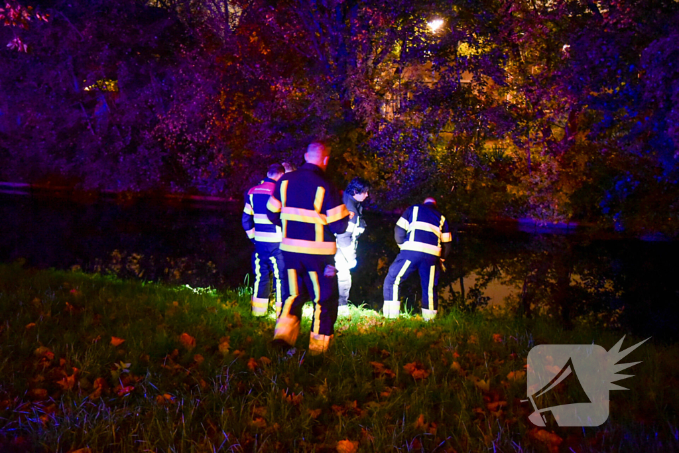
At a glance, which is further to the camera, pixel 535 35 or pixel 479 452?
pixel 535 35

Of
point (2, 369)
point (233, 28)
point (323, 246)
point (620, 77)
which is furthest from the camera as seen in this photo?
point (233, 28)

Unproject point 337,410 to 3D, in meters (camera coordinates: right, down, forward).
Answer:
(-0.01, 1.17, 3.32)

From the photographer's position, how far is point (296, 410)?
130 inches

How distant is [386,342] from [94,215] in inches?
838

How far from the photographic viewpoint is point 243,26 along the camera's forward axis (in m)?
20.9

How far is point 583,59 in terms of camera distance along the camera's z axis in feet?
47.0

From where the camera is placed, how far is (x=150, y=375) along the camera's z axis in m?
3.67

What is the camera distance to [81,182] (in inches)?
1133

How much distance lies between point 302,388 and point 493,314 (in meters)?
5.03

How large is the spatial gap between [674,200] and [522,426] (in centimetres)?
1551

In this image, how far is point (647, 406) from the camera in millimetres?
3545

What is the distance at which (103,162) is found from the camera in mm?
24422

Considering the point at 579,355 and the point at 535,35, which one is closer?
the point at 579,355

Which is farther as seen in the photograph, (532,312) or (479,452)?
(532,312)

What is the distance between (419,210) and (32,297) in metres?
4.56

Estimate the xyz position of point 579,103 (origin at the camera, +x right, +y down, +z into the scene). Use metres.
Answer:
(7.17, -3.68, 15.57)

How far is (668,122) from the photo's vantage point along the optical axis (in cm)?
1096

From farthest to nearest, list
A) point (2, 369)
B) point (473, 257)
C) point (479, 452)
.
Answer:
point (473, 257), point (2, 369), point (479, 452)

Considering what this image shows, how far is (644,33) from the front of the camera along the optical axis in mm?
12695

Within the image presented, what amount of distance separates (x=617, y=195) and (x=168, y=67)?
19.1 m

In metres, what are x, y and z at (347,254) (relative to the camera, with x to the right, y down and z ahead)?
(0.10, 0.35, 6.57)

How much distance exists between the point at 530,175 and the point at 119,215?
17.9m
